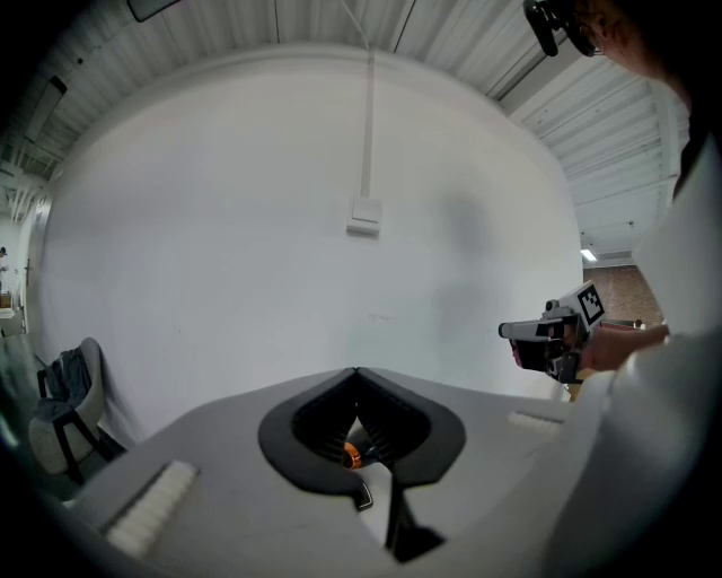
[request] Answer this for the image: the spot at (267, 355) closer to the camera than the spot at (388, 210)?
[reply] Yes.
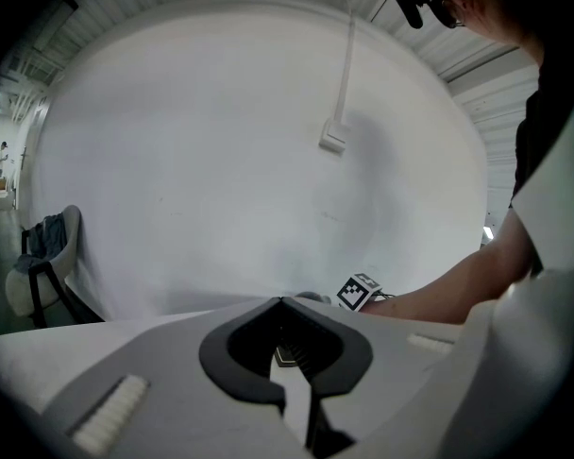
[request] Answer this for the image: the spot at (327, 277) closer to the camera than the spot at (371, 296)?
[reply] No.
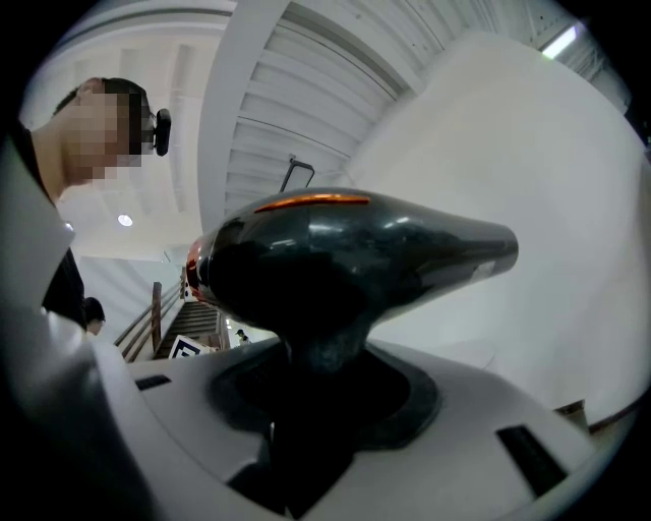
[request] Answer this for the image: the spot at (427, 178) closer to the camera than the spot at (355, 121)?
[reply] Yes.
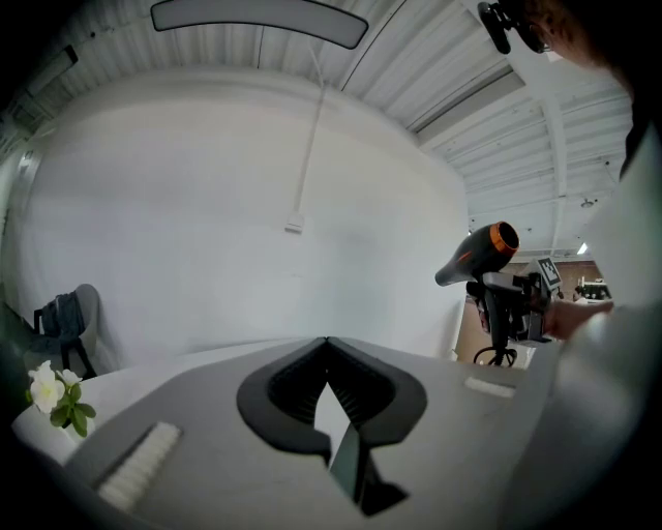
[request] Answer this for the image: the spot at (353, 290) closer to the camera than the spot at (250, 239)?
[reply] No.
